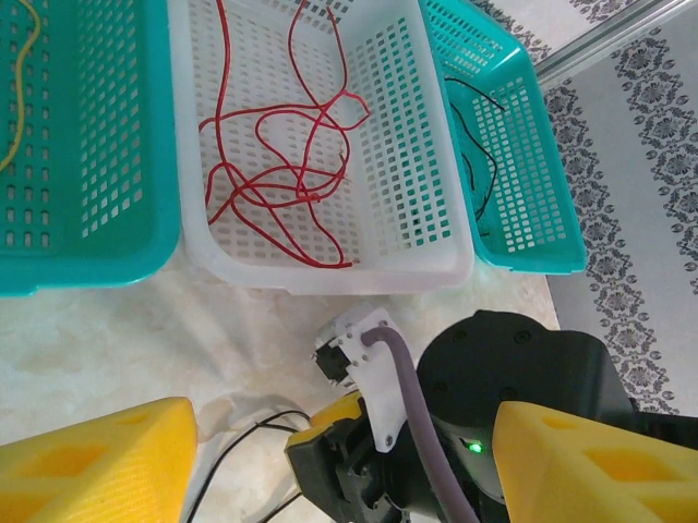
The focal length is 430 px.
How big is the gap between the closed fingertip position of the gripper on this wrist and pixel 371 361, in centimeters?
14.9

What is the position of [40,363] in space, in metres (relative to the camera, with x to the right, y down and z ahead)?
(-0.182, 0.060, 0.257)

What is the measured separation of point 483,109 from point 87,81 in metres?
0.554

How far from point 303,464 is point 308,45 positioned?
422 mm

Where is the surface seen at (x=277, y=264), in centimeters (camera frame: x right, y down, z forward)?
(-5.6, -0.1, 37.6)

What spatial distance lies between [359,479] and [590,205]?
2.218 ft

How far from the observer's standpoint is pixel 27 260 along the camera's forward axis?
7.05 inches

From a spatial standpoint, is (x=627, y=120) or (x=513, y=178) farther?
(x=627, y=120)

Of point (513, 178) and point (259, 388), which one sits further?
point (513, 178)

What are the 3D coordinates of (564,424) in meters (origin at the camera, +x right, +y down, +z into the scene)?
(0.041, 0.030, 0.079)

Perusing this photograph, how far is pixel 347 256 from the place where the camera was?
43.0 cm

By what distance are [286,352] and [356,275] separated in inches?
4.47

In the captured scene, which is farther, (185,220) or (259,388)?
(259,388)

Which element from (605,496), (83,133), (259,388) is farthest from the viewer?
(259,388)

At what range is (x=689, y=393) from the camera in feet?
2.026

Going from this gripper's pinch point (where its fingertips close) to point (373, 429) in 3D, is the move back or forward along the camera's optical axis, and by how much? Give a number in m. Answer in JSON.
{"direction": "forward", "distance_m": 0.147}

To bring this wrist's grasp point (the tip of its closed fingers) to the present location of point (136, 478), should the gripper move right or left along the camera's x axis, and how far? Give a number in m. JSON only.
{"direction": "left", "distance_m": 0.035}

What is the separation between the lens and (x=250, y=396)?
0.334 metres

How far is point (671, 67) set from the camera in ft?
2.076

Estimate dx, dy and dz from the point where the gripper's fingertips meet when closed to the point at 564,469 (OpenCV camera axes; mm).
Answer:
(34, -2, -27)

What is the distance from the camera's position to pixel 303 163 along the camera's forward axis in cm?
41.0

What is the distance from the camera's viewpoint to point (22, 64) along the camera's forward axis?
0.286 metres

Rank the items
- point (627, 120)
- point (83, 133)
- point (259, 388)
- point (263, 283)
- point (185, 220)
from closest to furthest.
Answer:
point (185, 220) → point (263, 283) → point (83, 133) → point (259, 388) → point (627, 120)

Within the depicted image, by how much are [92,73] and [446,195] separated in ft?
0.983

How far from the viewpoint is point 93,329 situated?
279mm

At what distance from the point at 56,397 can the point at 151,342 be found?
0.063 metres

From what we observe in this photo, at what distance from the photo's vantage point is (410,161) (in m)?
0.432
